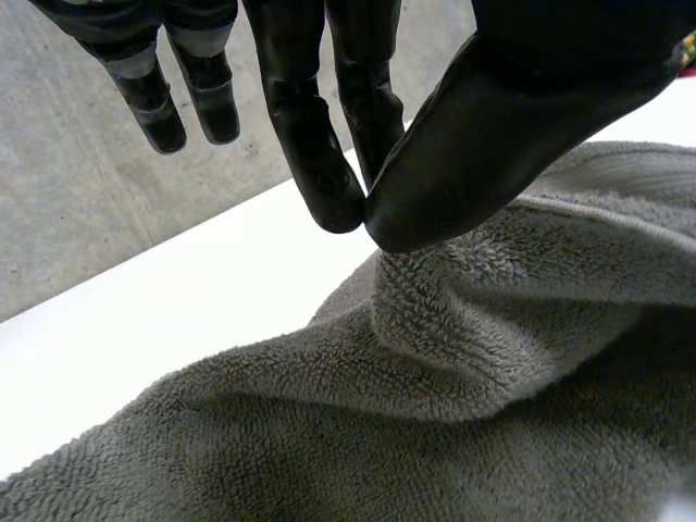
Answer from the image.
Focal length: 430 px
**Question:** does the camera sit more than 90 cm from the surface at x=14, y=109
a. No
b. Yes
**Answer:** a

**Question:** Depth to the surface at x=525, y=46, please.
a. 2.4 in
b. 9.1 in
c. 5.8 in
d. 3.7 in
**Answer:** a

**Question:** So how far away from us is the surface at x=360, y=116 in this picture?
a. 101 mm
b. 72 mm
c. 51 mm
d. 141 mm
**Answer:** d

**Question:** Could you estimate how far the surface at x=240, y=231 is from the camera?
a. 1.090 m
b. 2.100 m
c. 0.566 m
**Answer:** c

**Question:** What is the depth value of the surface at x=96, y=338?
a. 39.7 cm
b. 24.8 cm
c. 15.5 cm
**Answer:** a

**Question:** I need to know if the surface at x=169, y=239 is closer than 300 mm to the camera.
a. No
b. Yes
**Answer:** a

